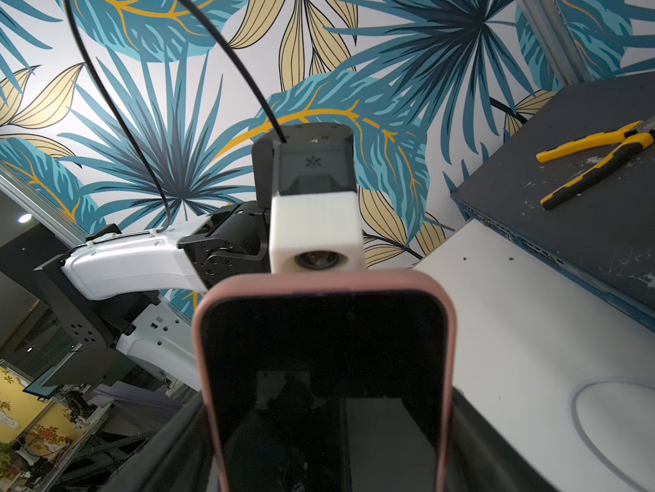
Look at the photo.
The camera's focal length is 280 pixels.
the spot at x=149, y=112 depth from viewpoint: 572 millimetres
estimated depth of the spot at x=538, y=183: 436 millimetres
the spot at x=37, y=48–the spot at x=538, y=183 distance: 945 millimetres
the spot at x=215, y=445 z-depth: 78 millimetres
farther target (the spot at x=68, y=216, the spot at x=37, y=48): the spot at x=68, y=216
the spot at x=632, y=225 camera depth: 293 millimetres
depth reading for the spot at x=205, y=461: 72 millimetres
